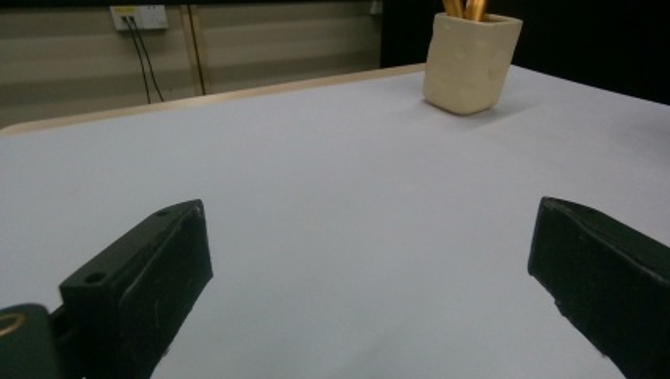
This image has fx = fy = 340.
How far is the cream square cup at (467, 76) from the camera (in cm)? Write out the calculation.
True size ≈ 10.3 cm
Edges: (460, 114), (478, 23)
Size in pixels = √((478 - 460)² + (114 - 23)²) = 93 px
Depth = focal length · true size / size in pixels = 340 · 10.3 / 93 = 37.7 cm
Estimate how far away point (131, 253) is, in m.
0.065
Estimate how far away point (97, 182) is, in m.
0.283
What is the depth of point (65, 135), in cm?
35.1
